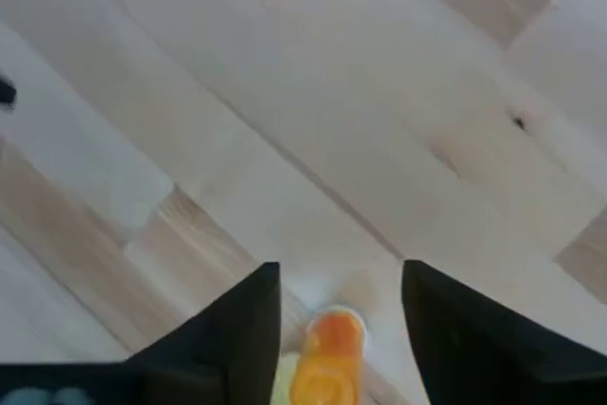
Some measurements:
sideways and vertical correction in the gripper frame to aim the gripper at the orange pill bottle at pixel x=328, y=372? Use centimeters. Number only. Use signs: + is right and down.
-0.3, 4.2
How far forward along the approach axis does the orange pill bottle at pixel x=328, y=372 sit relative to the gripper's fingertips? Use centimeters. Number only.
1.6
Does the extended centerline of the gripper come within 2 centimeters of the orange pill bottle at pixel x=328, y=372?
No.
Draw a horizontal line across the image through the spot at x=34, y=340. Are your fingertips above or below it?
Above.
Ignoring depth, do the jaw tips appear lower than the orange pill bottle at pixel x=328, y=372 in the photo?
No.
